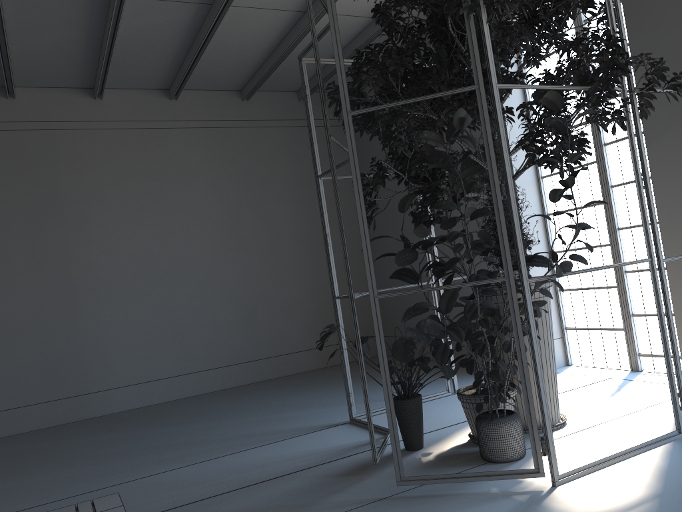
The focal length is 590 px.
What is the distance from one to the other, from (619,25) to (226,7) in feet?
12.5

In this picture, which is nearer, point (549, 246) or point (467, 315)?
point (467, 315)

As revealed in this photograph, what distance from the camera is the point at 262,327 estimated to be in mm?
8672

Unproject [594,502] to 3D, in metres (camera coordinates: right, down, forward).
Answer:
(1.28, 1.24, 2.97)

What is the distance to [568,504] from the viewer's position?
2993 millimetres

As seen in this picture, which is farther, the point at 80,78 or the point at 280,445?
the point at 80,78

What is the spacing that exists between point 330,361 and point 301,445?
4.26 metres

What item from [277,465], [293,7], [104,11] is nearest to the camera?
[277,465]

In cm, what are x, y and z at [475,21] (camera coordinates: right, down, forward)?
(97, -169, 427)

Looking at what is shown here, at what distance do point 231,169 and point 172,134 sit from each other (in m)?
0.95

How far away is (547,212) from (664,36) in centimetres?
234

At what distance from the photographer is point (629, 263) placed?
3685 millimetres

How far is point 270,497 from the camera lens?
3.73 m

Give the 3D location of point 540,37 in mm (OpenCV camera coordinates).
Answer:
(1423, -1556, 4213)

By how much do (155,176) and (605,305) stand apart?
5.93 m

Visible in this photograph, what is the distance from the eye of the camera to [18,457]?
5884mm

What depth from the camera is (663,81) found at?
3817 millimetres

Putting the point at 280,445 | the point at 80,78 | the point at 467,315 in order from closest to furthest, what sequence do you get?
the point at 467,315, the point at 280,445, the point at 80,78

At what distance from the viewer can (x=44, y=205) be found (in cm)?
757

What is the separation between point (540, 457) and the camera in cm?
324

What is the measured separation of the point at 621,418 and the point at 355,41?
213 inches

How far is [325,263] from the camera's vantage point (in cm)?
923

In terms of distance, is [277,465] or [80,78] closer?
[277,465]
